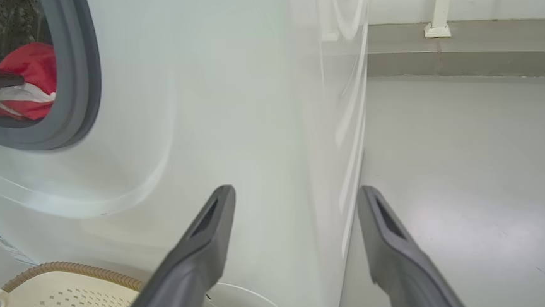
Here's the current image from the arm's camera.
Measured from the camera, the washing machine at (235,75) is 154 millimeters away.
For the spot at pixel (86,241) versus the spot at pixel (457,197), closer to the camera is the spot at pixel (86,241).
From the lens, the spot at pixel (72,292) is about 407 millimeters away.
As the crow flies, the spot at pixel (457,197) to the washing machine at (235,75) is 516 millimeters.
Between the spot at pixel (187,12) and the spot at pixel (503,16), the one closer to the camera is the spot at pixel (187,12).
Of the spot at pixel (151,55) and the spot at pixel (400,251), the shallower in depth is the spot at pixel (400,251).
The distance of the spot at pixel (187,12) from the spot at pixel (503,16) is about 1092 millimeters.
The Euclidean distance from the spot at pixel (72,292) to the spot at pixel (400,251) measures 468 millimeters.
